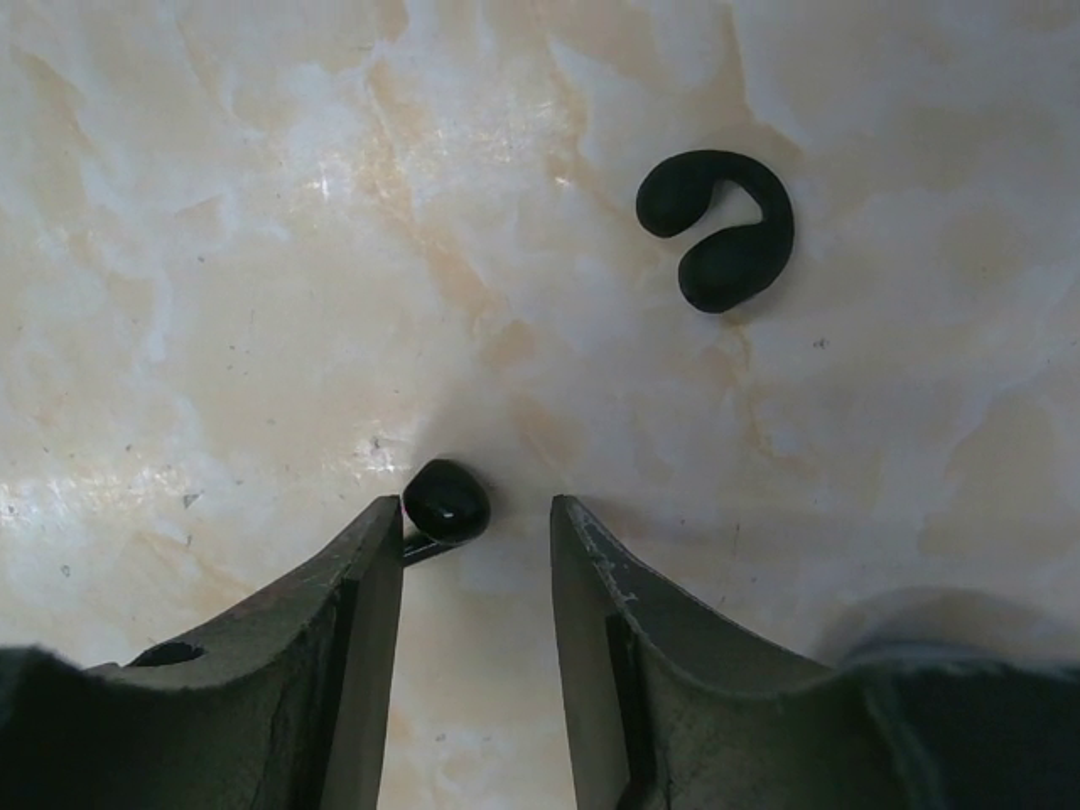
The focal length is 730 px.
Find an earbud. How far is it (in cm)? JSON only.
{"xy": [731, 265], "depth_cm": 11.8}
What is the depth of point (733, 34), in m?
0.12
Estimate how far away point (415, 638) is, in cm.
17.1
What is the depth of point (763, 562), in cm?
14.7
